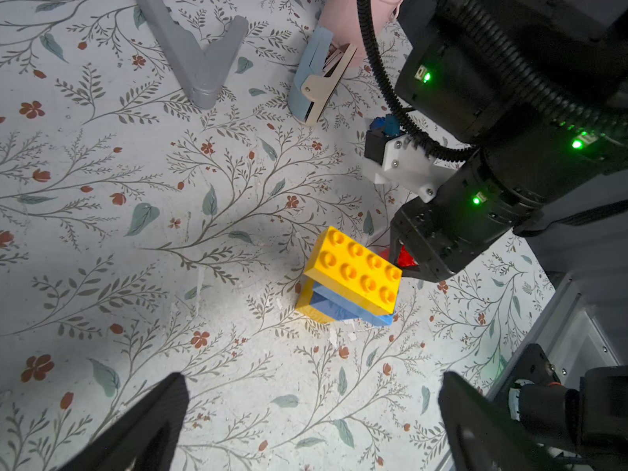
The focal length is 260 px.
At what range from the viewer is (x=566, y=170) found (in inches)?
5.80

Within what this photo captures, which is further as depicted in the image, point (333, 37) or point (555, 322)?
point (555, 322)

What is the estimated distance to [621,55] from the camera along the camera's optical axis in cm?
12.0

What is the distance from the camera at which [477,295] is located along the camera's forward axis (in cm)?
39.6

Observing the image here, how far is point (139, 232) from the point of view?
23.4 cm

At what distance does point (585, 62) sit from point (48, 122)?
0.376 m

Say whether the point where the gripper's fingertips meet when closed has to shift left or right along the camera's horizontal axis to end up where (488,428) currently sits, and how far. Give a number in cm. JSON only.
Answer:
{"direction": "right", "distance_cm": 4.7}

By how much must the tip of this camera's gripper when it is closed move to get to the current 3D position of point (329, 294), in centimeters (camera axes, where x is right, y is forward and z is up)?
(1.2, 10.1, 1.0)

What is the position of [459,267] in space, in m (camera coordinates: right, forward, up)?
(0.114, 0.208, -0.023)

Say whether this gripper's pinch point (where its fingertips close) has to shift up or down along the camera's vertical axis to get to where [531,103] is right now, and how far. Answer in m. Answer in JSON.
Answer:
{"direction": "up", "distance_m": 0.114}

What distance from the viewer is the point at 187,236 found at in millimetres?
250

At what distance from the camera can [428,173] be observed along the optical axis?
241 mm

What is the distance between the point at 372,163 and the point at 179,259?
206mm

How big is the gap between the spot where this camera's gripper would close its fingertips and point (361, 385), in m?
0.213

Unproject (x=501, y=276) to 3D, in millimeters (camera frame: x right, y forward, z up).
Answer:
(305, 434, -63)

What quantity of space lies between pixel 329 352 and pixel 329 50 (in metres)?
0.385

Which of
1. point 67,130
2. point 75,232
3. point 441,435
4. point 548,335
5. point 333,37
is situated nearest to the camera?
point 75,232

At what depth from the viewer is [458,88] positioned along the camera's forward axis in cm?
15.3

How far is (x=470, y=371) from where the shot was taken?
0.346m

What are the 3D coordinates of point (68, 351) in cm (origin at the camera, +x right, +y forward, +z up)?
(-18.0, 19.1, -8.0)

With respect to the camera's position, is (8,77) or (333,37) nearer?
(8,77)

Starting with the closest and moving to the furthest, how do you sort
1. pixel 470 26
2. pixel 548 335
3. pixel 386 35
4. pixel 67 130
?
pixel 470 26, pixel 67 130, pixel 548 335, pixel 386 35

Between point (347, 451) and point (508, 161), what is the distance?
266mm

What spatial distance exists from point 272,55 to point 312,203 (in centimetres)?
21.3

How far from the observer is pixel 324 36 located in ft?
1.225

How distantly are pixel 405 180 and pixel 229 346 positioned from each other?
0.214 m
